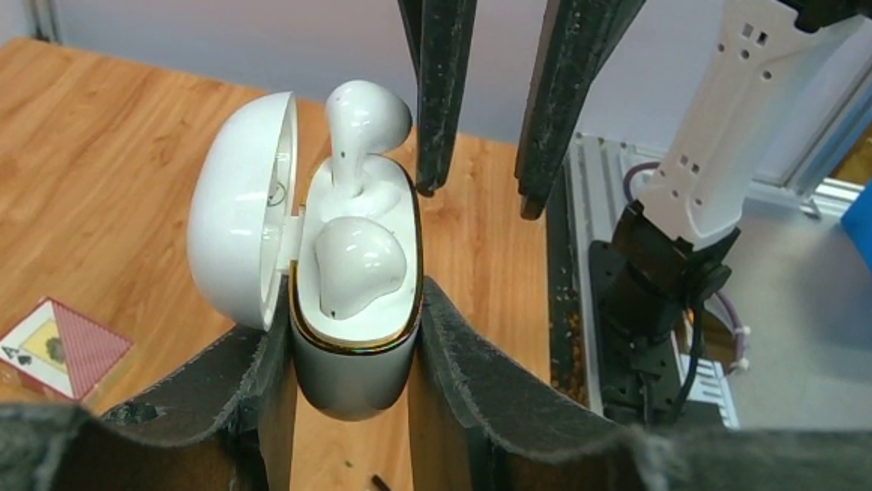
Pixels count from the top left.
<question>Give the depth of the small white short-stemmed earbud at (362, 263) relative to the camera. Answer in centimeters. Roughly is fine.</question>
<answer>About 11 cm.</answer>
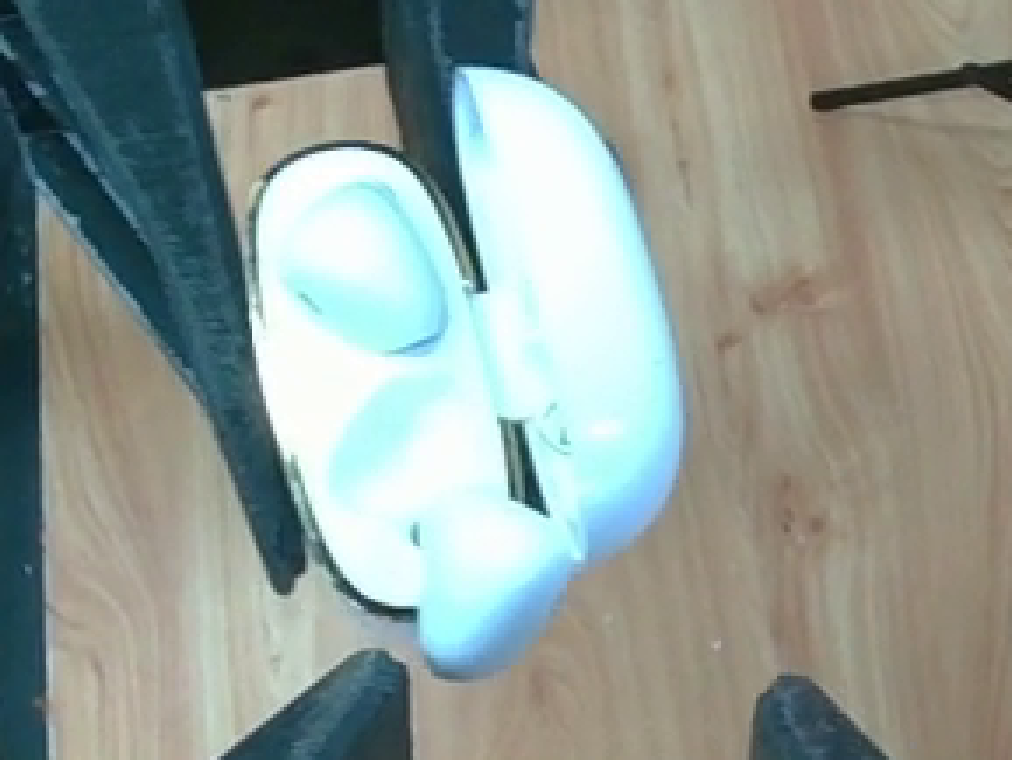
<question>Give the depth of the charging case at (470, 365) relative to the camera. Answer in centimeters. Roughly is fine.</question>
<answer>About 16 cm.</answer>
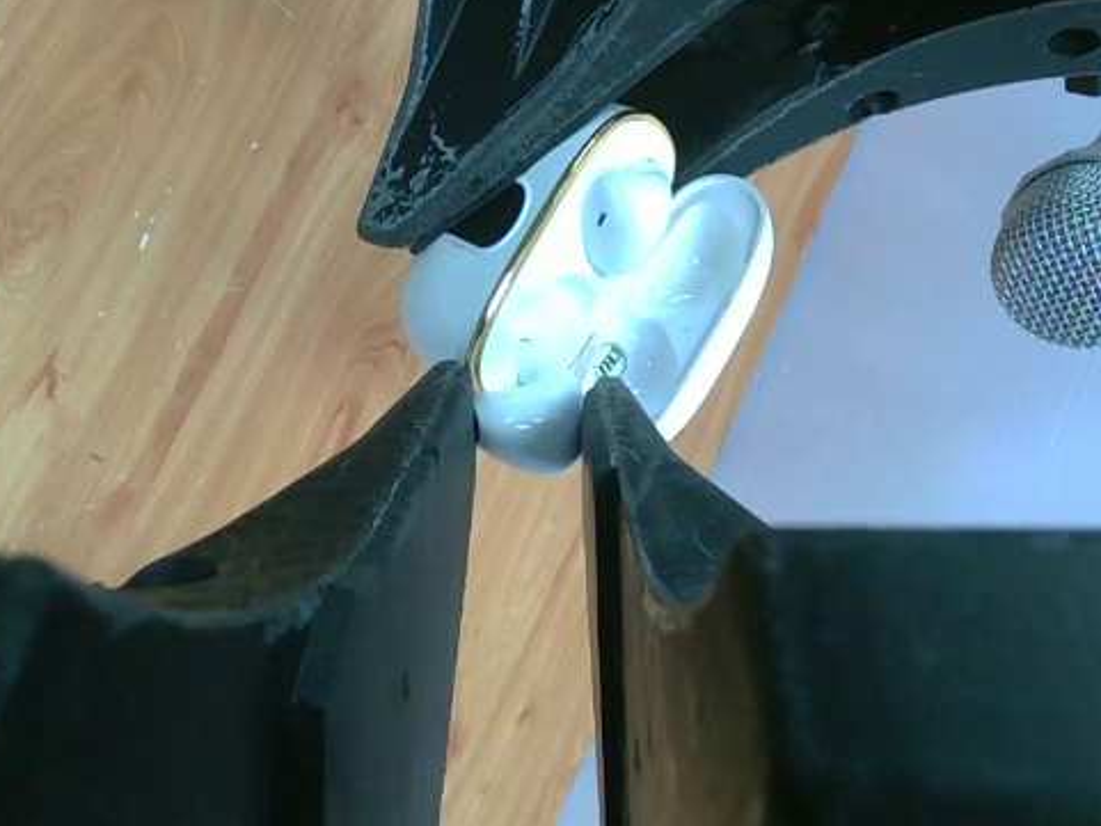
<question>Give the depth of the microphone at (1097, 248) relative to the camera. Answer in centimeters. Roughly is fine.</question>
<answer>About 24 cm.</answer>
